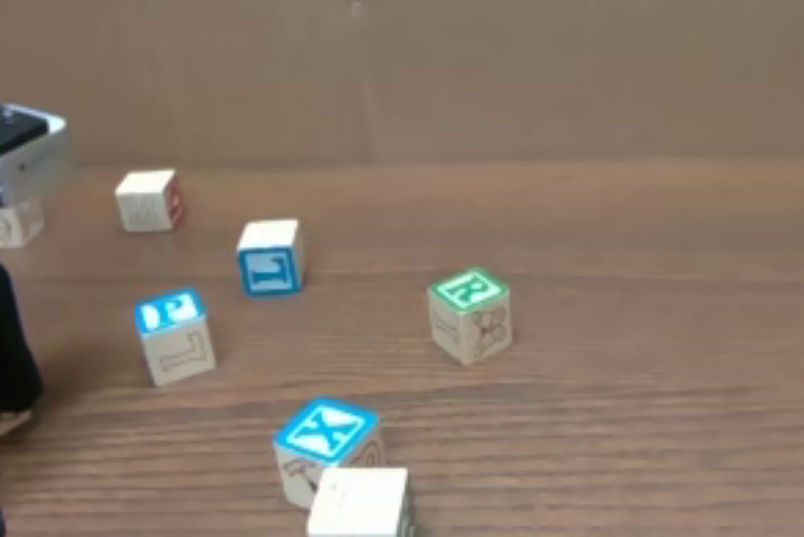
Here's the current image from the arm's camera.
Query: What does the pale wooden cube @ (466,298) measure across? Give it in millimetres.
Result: 38mm
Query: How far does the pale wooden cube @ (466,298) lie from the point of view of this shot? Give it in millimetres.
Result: 414mm
